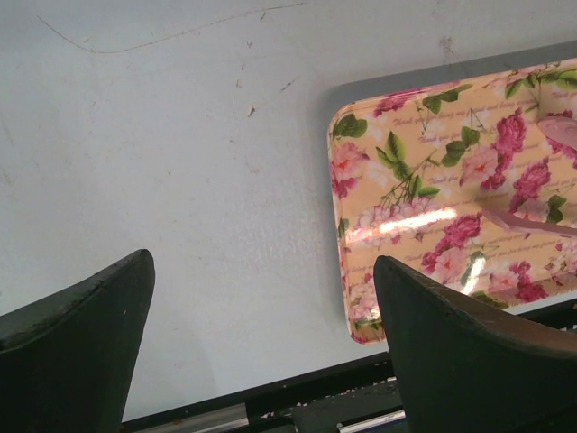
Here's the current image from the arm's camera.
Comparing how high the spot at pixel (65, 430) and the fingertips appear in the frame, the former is lower.
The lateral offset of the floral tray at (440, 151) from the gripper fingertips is 0.141 m right.
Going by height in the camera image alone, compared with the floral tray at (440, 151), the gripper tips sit lower.
